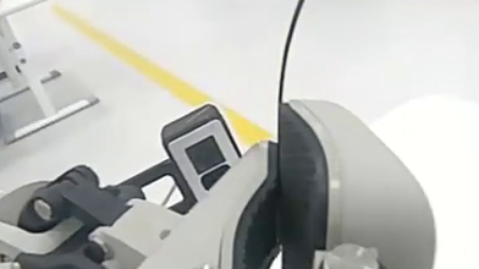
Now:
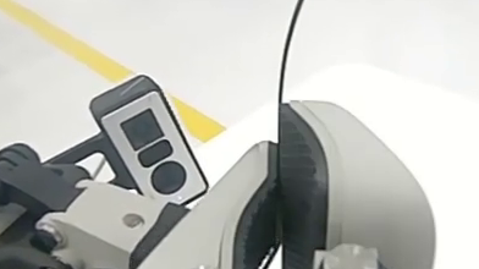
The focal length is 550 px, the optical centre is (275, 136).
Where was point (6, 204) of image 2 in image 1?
[68, 218]
